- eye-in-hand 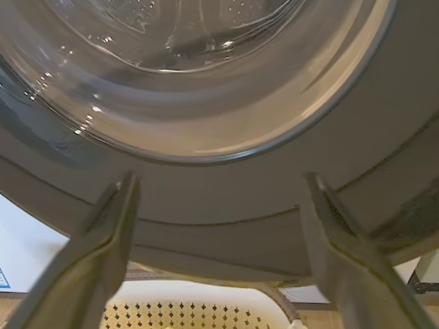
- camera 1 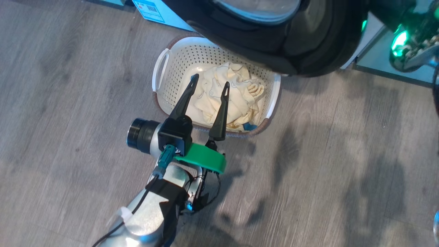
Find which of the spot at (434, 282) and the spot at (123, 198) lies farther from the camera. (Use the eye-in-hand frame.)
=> spot at (434, 282)
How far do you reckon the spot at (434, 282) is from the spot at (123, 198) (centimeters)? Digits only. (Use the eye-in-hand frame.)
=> 55.9
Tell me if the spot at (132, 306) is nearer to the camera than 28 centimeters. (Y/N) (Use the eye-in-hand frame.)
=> N.
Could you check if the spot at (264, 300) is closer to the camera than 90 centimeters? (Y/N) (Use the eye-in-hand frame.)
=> Y.
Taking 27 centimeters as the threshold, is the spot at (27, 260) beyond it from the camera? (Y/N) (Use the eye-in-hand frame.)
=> Y.
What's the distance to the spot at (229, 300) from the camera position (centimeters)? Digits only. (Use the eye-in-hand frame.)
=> 46.6
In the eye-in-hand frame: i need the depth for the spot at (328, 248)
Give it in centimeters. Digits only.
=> 8.3
